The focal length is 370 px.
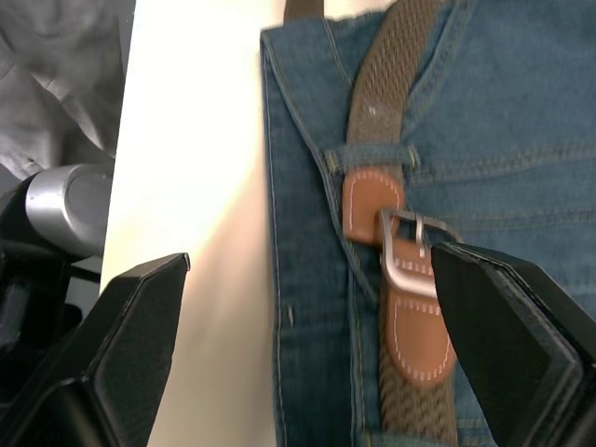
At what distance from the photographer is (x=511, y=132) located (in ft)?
0.676

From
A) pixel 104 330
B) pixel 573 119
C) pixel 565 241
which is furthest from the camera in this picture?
pixel 573 119

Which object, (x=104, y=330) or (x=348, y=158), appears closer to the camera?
(x=104, y=330)

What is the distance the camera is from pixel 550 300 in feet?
0.206

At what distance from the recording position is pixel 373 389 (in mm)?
134

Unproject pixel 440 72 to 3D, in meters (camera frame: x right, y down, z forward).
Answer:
(0.089, -0.091, 0.224)

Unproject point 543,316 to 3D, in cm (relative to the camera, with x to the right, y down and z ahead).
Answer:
(4.2, 1.6, 6.1)

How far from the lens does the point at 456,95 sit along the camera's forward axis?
8.58 inches

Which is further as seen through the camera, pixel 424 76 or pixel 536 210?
pixel 424 76

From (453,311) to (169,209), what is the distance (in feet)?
0.535

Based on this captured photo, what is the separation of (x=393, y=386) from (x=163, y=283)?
9.6 cm

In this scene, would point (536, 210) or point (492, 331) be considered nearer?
point (492, 331)

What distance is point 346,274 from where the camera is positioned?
16.9cm

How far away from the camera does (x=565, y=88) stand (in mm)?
218

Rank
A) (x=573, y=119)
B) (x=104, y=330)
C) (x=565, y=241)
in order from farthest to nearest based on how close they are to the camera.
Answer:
(x=573, y=119) → (x=565, y=241) → (x=104, y=330)

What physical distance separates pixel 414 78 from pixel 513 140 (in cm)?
6.6

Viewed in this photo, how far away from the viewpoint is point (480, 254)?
0.079 m

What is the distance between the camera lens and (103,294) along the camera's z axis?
71 millimetres

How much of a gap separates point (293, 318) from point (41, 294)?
230 millimetres

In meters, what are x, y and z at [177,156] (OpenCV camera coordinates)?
(-0.072, -0.038, 0.220)

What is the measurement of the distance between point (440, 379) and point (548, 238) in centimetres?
9.2

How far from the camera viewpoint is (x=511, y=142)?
0.203m

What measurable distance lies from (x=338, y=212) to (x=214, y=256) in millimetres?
68
